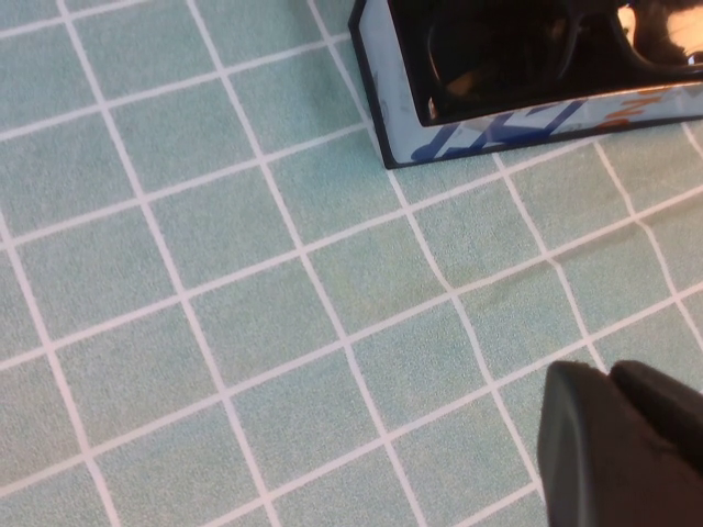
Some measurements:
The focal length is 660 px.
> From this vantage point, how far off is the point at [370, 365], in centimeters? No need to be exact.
25
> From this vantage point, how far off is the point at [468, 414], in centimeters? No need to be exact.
25
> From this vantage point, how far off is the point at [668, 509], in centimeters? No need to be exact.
7
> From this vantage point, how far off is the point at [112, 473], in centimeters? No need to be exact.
22
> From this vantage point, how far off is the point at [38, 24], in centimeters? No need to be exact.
26
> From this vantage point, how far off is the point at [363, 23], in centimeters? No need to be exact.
27
